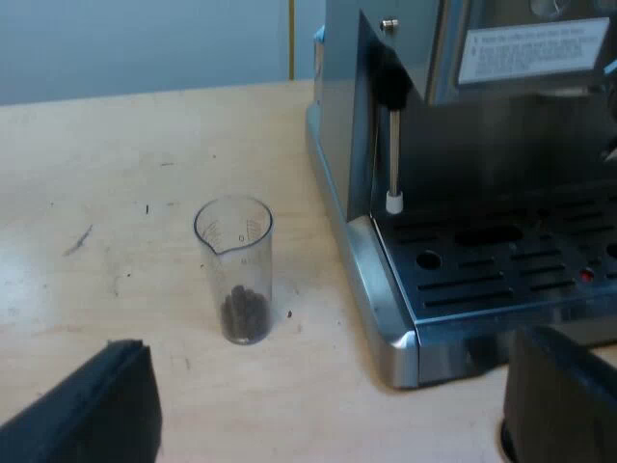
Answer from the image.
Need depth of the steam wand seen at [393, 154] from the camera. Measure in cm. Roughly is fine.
It's about 41 cm away.
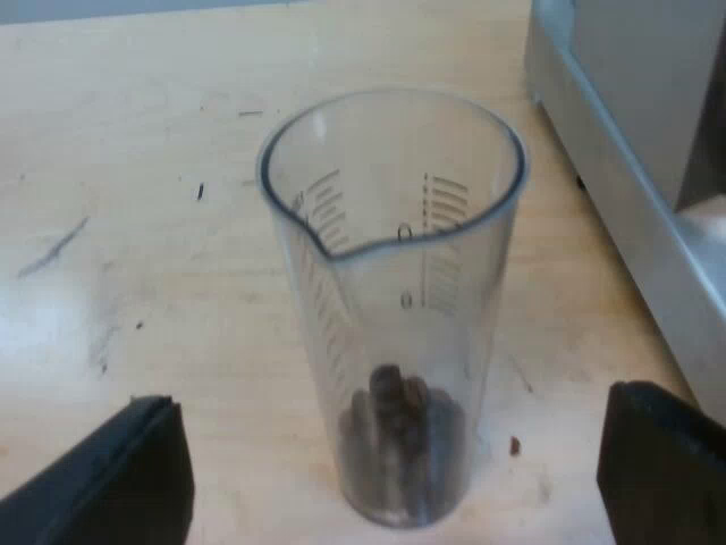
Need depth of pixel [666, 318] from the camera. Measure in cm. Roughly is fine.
It's about 22 cm away.
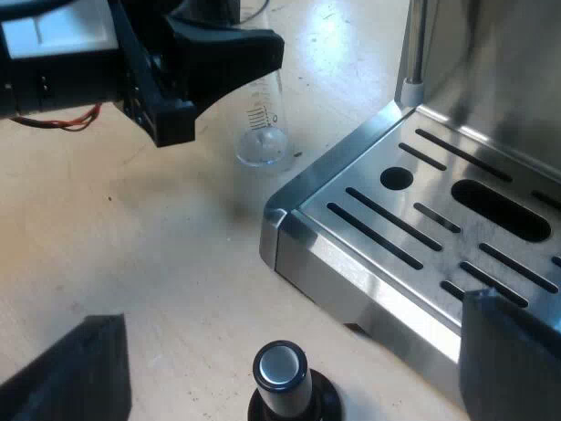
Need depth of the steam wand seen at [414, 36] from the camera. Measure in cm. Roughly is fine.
It's about 30 cm away.
